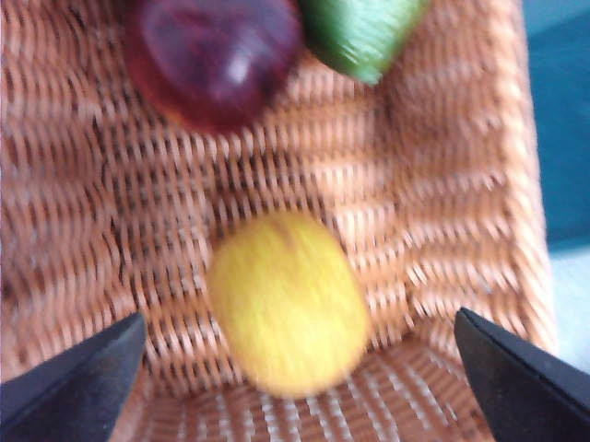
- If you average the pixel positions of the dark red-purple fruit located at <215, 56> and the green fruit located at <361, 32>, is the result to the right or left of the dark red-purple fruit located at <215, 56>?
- right
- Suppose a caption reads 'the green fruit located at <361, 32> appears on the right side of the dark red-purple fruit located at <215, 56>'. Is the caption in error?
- no
